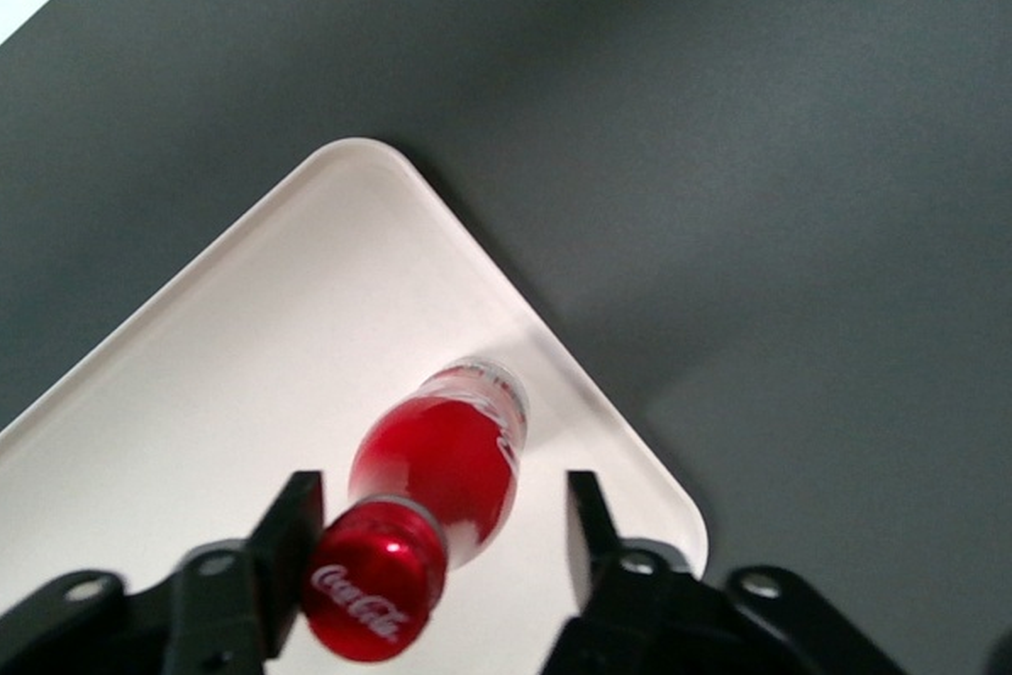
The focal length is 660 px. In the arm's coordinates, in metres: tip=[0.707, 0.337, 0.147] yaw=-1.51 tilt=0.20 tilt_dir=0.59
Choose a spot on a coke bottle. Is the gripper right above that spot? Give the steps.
Coke bottle: pixel (438, 489)
Where the gripper would land: (436, 499)
Gap right in the picture: about -0.002 m
Gap up in the picture: about -0.001 m
Picture right, in the arm's axes = (cos(yaw), sin(yaw)) = (cos(-1.51), sin(-1.51)) = (0.061, -0.998)
Picture up, in the arm's axes = (-sin(yaw), cos(yaw)) = (0.998, 0.061)
Move = gap right * picture right + gap up * picture up = -0.002 * (0.061, -0.998) + (-0.001) * (0.998, 0.061) = (-0.001, 0.002) m
New position = tip + move = (0.707, 0.337) + (-0.001, 0.002) = (0.706, 0.339) m
Length of the move = sqrt((-0.001)^2 + 0.002^2) = 0.002 m
Lined up (within 0.02 m)? 0.002 < 0.02, so yes
